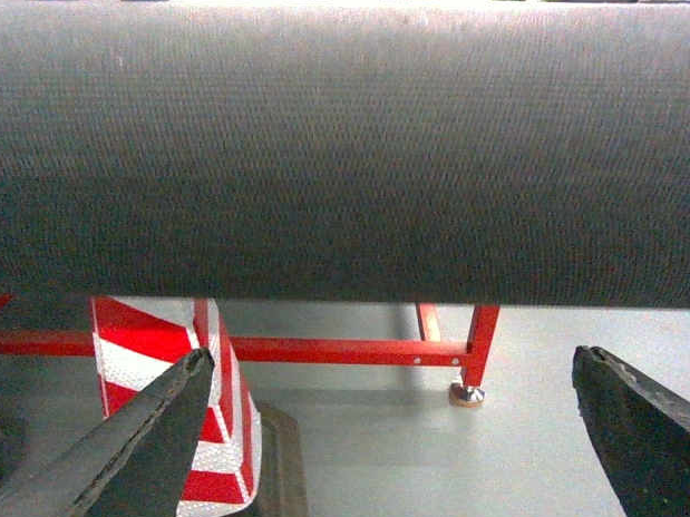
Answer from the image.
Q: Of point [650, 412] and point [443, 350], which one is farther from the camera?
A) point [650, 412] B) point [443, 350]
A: B
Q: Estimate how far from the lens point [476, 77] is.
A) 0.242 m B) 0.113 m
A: B
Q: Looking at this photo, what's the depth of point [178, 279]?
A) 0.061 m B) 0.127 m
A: B
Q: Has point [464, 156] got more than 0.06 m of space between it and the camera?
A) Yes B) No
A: A
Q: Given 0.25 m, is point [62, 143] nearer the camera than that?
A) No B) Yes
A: B
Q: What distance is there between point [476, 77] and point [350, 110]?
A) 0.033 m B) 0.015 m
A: A
